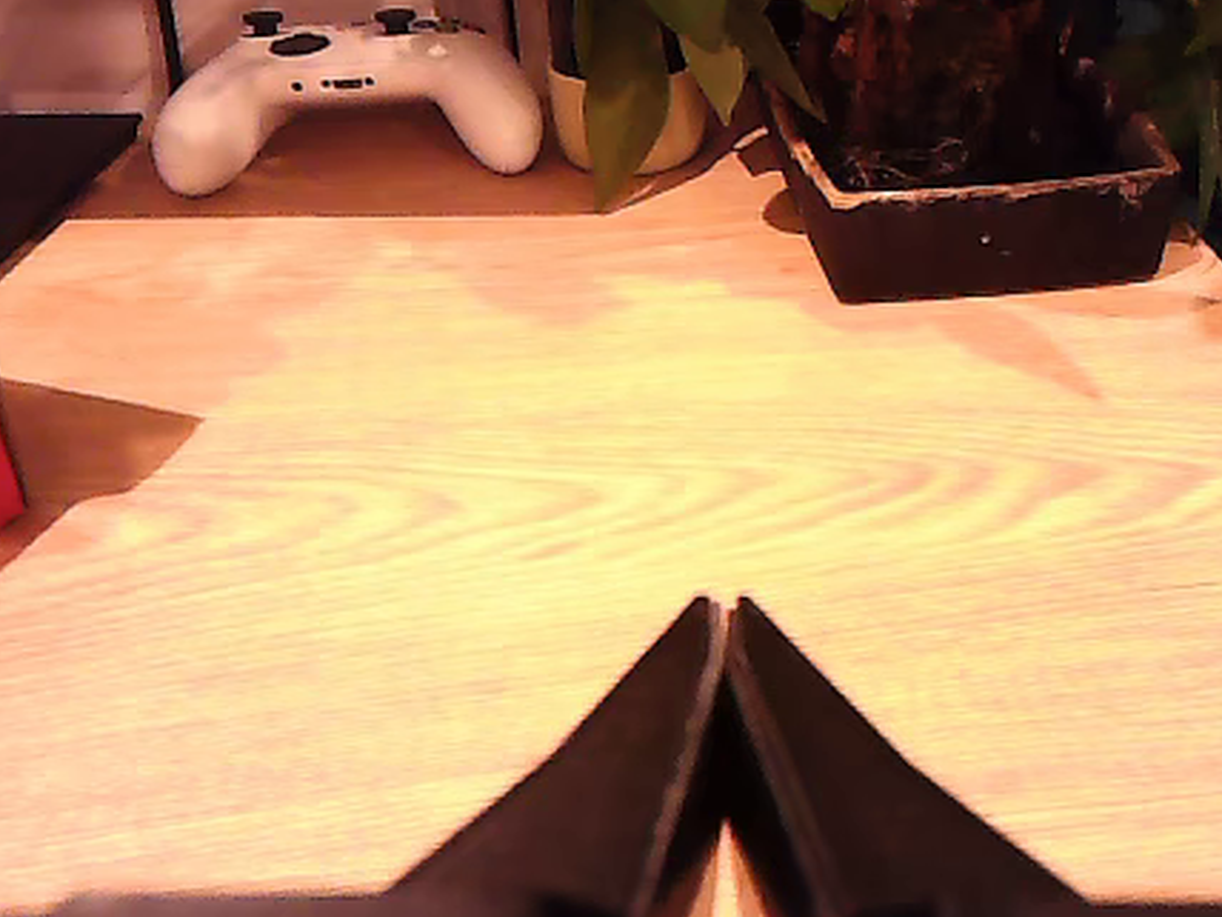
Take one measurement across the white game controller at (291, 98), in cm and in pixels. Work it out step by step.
Physical span ≈ 14.9 cm
Edge pixels: (163, 108), (527, 82)
Span in the image = sqrt((527 - 163)^2 + (108 - 82)^2) = 365 px
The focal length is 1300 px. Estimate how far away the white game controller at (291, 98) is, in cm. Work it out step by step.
Depth = focal length * physical span / span in the image = 1300 * 14.9 / 365 = 53.1 cm
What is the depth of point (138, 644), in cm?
32.0
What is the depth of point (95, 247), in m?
0.505
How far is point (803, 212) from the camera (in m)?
0.487
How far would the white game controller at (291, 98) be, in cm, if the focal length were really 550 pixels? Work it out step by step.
Depth = focal length * physical span / span in the image = 550 * 14.9 / 365 = 22.5 cm
